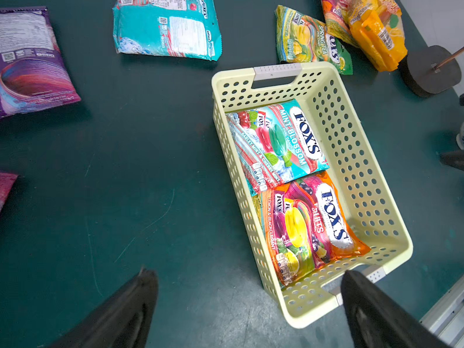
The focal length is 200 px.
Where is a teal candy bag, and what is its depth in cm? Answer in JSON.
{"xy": [157, 27], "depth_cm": 31.9}
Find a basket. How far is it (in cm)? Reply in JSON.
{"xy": [304, 301], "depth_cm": 22.6}
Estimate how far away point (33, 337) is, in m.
0.207
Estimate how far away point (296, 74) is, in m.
0.302
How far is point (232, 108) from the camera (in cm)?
32.5
